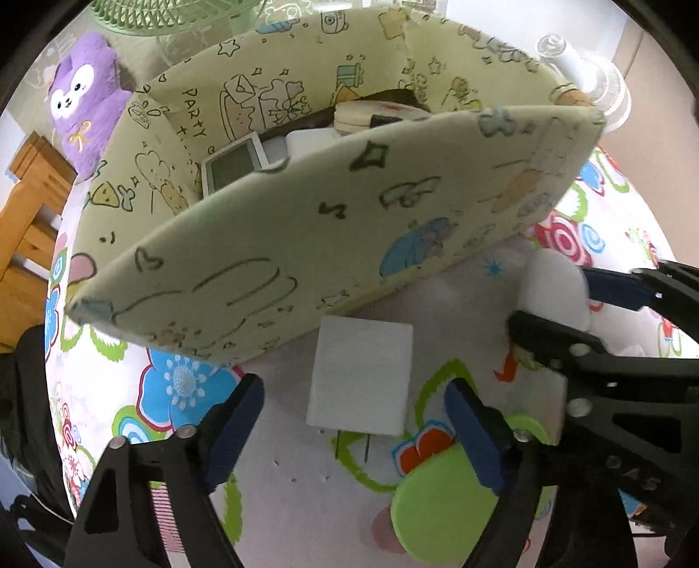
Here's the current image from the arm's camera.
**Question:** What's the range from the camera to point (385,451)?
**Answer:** 4.5 inches.

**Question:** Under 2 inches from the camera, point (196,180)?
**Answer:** No.

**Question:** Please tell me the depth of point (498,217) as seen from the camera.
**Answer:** 3.7 inches.

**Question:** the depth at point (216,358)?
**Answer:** 3.9 inches.

